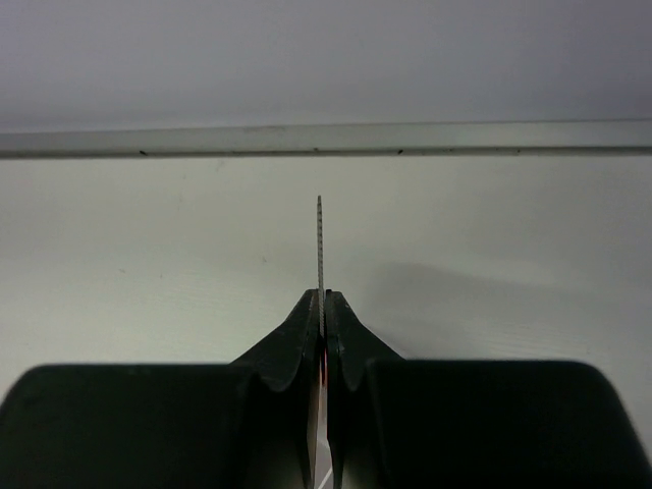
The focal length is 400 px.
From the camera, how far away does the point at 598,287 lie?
0.877 feet

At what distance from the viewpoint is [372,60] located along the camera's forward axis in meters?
0.27

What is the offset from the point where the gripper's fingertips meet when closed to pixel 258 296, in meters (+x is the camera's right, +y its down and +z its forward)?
(-0.052, 0.023, 0.178)

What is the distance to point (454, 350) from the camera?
0.925ft

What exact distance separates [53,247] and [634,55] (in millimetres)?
489

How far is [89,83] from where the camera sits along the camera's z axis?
1.083 feet

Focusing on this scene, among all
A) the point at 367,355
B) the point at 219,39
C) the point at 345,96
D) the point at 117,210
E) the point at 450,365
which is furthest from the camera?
the point at 117,210

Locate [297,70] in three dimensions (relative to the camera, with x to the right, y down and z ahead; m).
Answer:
(-0.017, -0.122, 0.284)

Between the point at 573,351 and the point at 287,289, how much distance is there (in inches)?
8.10

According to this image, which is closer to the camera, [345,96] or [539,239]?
[539,239]

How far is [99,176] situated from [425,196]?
1.030 ft

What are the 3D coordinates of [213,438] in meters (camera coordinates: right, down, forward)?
(-0.008, 0.015, 0.031)

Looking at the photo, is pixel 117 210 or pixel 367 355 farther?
pixel 117 210

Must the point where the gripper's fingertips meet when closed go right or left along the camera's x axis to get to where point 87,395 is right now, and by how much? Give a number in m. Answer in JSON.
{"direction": "left", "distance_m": 0.019}

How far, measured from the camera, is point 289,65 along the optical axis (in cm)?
27.9

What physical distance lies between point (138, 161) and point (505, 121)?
0.33 m

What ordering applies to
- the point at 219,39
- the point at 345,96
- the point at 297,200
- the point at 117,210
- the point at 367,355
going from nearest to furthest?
the point at 367,355
the point at 219,39
the point at 345,96
the point at 297,200
the point at 117,210

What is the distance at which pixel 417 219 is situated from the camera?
12.11 inches

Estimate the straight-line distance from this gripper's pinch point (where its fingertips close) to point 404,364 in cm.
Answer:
11.6

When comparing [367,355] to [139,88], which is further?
[139,88]

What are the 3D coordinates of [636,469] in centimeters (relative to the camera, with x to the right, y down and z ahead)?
(2.4, 1.7, 3.1)

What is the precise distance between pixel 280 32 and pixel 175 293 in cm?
22.5

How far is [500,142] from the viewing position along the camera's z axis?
311 mm

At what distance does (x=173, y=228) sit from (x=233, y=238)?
0.06 metres

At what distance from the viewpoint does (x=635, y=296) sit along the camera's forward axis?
0.856ft

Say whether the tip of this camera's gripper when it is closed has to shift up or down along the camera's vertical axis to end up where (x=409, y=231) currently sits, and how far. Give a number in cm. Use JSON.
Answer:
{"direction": "up", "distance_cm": 2.9}

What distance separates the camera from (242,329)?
0.33 m
